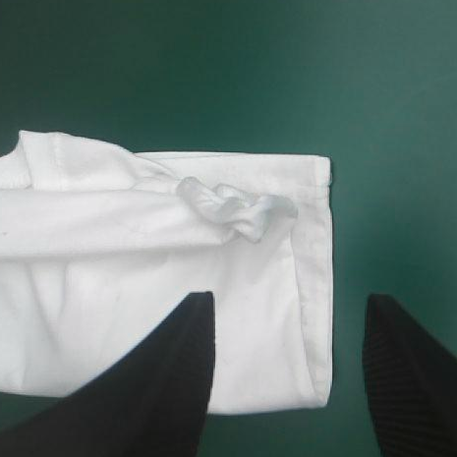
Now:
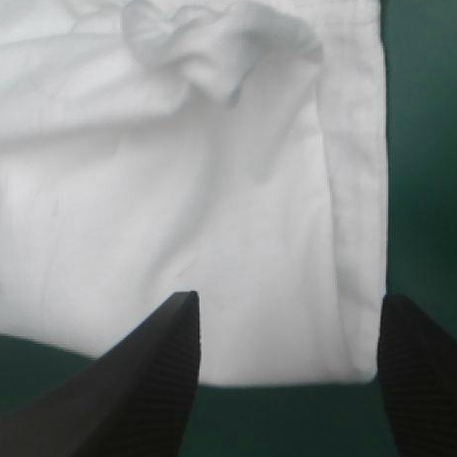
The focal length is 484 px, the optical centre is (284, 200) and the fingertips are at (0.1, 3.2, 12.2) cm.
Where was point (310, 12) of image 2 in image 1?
[288, 188]
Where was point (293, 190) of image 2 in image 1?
[273, 290]
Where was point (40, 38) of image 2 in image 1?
[113, 190]
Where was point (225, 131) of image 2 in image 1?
[232, 252]
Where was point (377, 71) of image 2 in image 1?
[327, 223]
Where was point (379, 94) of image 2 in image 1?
[328, 236]
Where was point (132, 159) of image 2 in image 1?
[176, 268]
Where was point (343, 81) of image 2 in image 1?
[307, 227]
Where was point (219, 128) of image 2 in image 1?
[231, 251]
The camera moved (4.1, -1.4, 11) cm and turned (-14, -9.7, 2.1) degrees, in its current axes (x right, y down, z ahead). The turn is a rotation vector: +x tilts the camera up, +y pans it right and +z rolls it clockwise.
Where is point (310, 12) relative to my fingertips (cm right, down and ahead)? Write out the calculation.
Match in image 1: (288, 188)
Lens distortion: small
With the camera's turn undone = (288, 188) rotated by (14, 9.7, -2.1) degrees = (370, 63)
Parallax in x = 370 - 310 = 60 px
Pixels from centre = 370 - 284 = 86 px
Depth = (focal length * move right - pixels from centre * move ahead) / parallax = (484 * 4.1 - 86 * 11) / 60 = (1984.4 - 946) / 60 = 1038.4 / 60 = 17.3 cm
Right of the camera = (x - centre x) * depth / focal length = (310 - 284) * 17.3 / 484 = 0.9 cm
Down from the camera = (y - centre y) * depth / focal length = (12 - 200) * 17.3 / 484 = -6.7 cm
From the fingertips = (right, down, depth) - fingertips = (0.9, -6.7, 17.3) - (0.1, 3.2, 12.2) = (0.8, -9.9, 5.1) cm
Between the fingers? no
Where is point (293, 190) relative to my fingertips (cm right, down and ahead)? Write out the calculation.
Match in image 1: (273, 290)
Lens distortion: small
With the camera's turn undone = (273, 290) rotated by (14, 9.7, -2.1) degrees = (357, 170)
Parallax in x = 357 - 293 = 64 px
Pixels from centre = 357 - 284 = 73 px
Depth = (focal length * move right - pixels from centre * move ahead) / parallax = (484 * 4.1 - 73 * 11) / 64 = (1984.4 - 803) / 64 = 1181.4 / 64 = 18.5 cm
Right of the camera = (x - centre x) * depth / focal length = (293 - 284) * 18.5 / 484 = 0.3 cm
Down from the camera = (y - centre y) * depth / focal length = (190 - 200) * 18.5 / 484 = -0.4 cm
From the fingertips = (right, down, depth) - fingertips = (0.3, -0.4, 18.5) - (0.1, 3.2, 12.2) = (0.2, -3.6, 6.3) cm
Between the fingers? no
